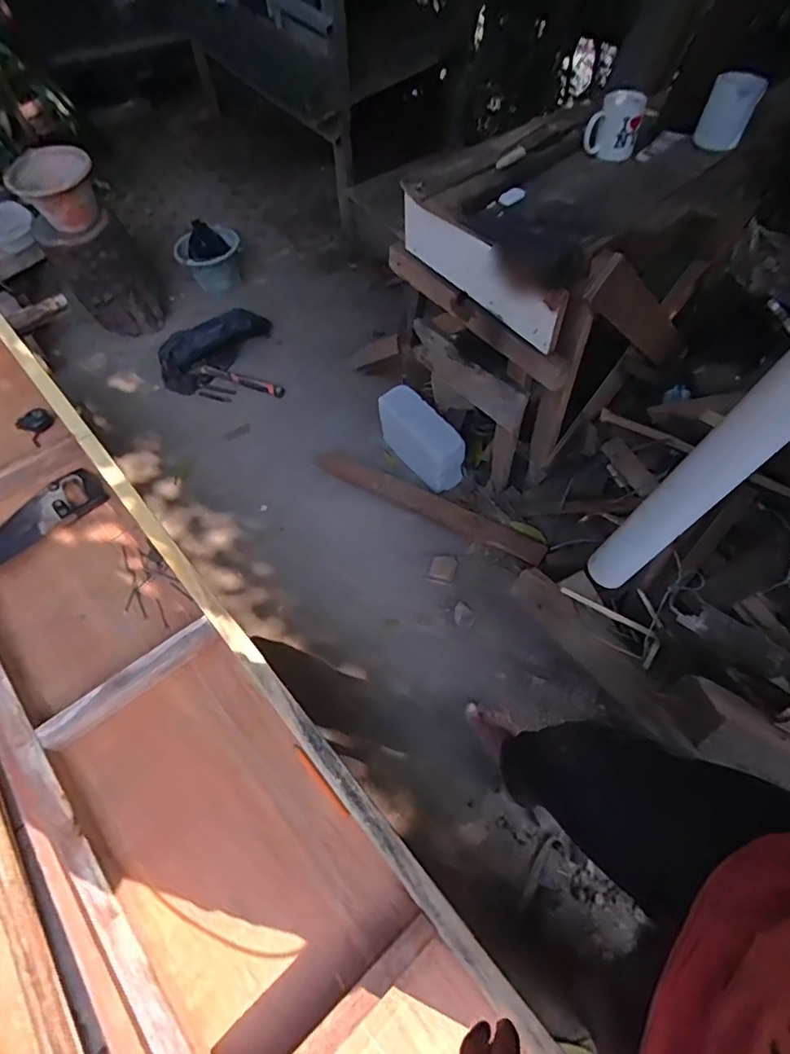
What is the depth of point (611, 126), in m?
1.069
